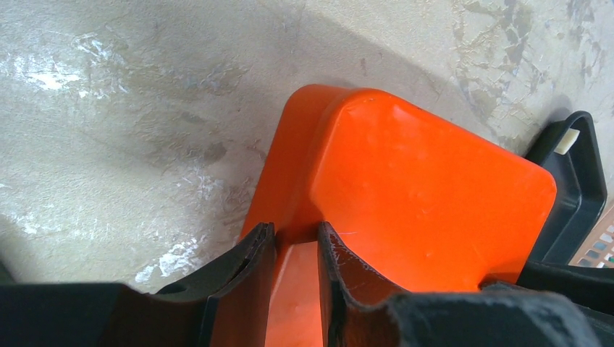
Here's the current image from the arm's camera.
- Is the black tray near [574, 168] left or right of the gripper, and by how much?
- I'd say 35.5cm to the right.
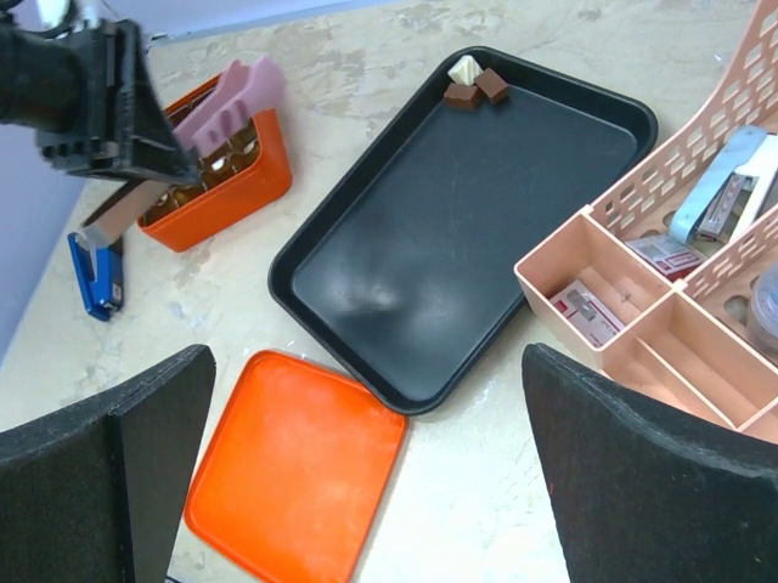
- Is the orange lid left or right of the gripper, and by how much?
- I'd say 7.2cm to the left.
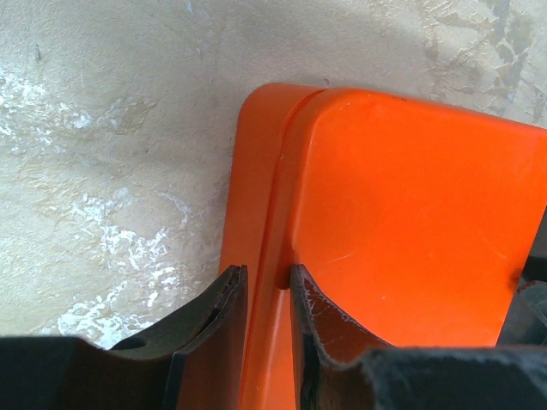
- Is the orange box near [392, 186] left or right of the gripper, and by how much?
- I'd say 5.4cm to the right.
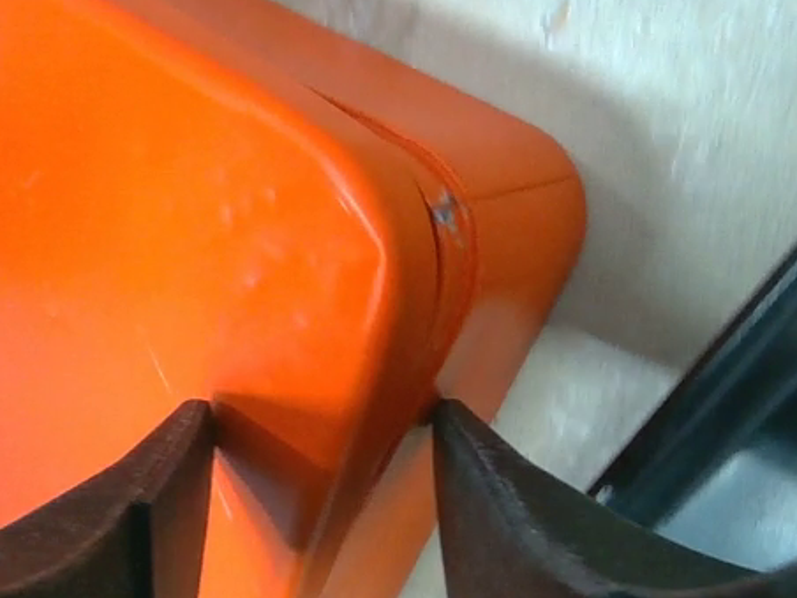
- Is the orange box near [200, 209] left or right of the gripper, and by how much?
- I'd say 2.1cm to the left.
